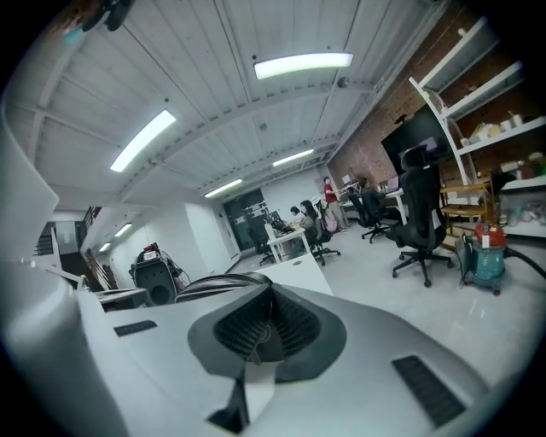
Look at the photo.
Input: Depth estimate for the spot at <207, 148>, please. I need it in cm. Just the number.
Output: 229.0
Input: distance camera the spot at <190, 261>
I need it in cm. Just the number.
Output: 307.2
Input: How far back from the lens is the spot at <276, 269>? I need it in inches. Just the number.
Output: 28.0
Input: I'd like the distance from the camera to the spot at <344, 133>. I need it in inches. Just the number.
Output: 120.4
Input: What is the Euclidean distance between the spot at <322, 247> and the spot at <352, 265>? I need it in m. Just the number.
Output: 0.731
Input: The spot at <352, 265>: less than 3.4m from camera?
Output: yes
